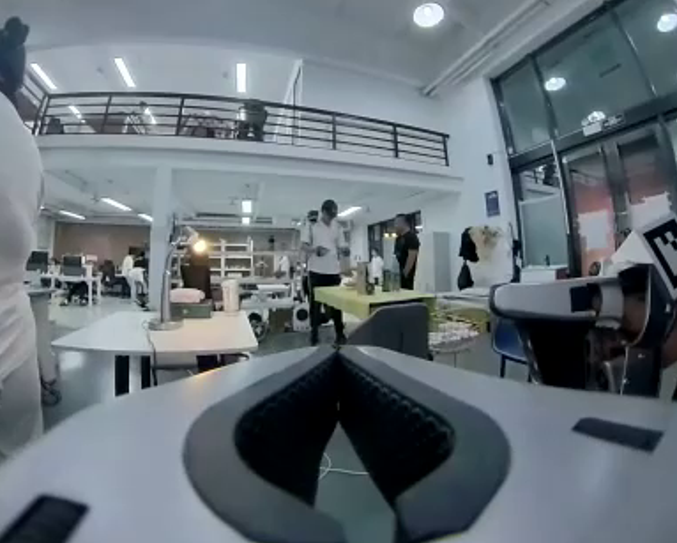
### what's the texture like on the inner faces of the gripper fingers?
the inner faces are black with a bumpy, ridged texture.

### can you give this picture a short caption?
a gripper's view of a bright, two-level workspace with people standing among the tables.

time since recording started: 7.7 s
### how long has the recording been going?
it's been going for 7.7 seconds.

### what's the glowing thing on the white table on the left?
a desk lamp

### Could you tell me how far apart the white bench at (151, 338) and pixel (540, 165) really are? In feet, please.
About 17 feet.

